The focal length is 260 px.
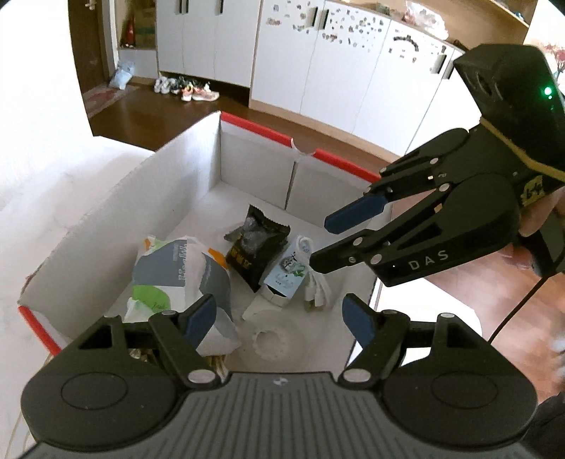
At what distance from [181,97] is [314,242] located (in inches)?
84.90

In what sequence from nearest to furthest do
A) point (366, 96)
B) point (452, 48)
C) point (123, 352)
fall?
point (123, 352)
point (452, 48)
point (366, 96)

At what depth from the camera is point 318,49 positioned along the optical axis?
4.474 feet

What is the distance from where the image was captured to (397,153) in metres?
1.690

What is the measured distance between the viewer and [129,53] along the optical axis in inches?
69.99

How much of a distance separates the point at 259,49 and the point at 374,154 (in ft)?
3.634

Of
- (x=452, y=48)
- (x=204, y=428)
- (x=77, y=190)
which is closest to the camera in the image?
(x=204, y=428)

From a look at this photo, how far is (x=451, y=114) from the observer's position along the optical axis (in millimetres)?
1303

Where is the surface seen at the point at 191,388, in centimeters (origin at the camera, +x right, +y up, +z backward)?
(-2.2, -3.6, -5.7)

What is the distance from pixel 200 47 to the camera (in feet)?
5.194

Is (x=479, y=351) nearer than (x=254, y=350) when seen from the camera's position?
Yes

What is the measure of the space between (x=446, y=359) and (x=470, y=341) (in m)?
0.021

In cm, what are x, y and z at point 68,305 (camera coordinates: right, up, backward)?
(-18.6, -5.5, -17.5)

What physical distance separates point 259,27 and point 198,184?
173.0 centimetres

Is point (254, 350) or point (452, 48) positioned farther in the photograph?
point (452, 48)

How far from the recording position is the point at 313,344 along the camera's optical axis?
0.234 metres

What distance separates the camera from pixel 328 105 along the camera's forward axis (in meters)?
1.639

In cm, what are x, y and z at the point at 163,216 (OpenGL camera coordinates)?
(-12.4, 2.8, -26.3)

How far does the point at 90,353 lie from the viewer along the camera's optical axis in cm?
6.1

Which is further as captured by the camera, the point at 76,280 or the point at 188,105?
the point at 188,105

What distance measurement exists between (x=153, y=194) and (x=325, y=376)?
0.769 feet

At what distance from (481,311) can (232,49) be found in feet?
7.661

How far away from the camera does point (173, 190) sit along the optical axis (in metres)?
0.265
